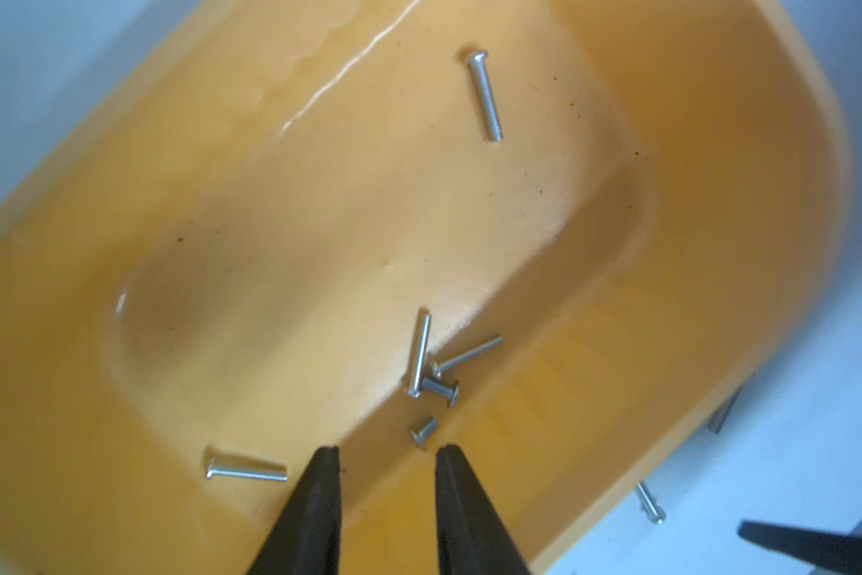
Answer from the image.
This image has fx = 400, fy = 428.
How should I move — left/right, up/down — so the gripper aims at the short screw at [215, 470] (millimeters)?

The move is 73 mm left and 68 mm down.

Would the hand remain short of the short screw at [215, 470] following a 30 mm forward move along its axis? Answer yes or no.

Yes

